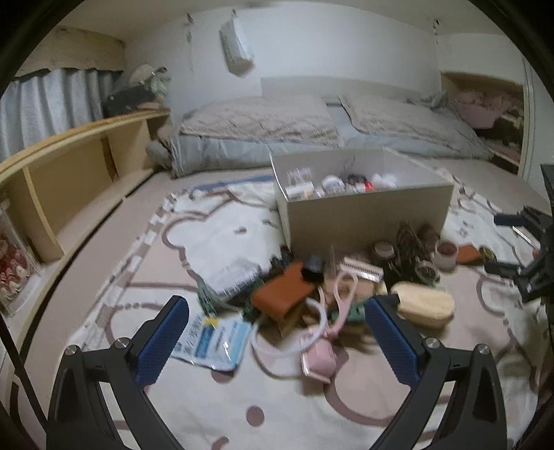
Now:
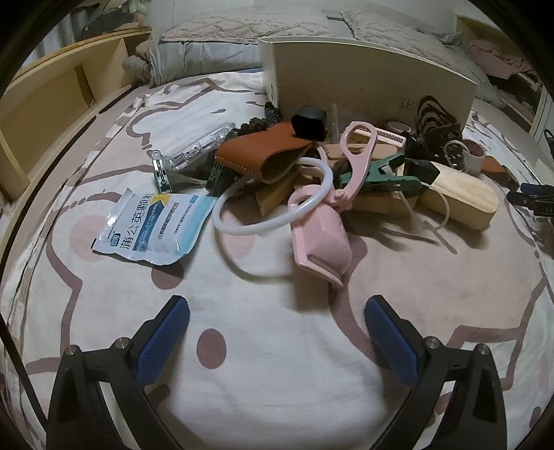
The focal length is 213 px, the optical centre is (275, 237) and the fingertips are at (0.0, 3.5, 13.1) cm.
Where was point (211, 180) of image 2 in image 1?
[247, 312]
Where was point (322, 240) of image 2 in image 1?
[317, 360]
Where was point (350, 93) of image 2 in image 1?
[345, 228]
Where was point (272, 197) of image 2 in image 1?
[288, 326]
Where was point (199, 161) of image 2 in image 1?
[237, 296]
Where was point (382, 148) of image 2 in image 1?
[363, 286]
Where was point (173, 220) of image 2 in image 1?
[223, 340]
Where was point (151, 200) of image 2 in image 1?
[204, 323]
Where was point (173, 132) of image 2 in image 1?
[205, 252]
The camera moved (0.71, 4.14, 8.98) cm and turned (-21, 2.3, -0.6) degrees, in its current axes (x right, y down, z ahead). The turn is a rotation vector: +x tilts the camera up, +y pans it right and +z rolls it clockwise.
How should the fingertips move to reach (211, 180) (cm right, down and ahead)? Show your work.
Same point in image 1: (247, 312)
Lens distortion: too large to triangulate
Depth ≈ 15.8 cm
Right of the camera ≈ -5.0 cm
Down from the camera ≈ -4.5 cm
Offset = (right, down, depth) - fingertips = (-5.0, -4.5, 15.8) - (0.0, 3.5, 13.1) = (-5.0, -8.0, 2.7) cm
Between the fingers? no
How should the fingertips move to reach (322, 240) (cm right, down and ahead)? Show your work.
Same point in image 1: (317, 360)
Lens distortion: too large to triangulate
Depth ≈ 9.5 cm
Right of the camera = (x - centre x) · depth / focal length = (322 - 275) · 9.5 / 213 = 2.1 cm
Down from the camera = (y - centre y) · depth / focal length = (240 - 237) · 9.5 / 213 = 0.1 cm
Offset = (right, down, depth) - fingertips = (2.1, 0.1, 9.5) - (0.0, 3.5, 13.1) = (2.1, -3.4, -3.6) cm
Between the fingers? no
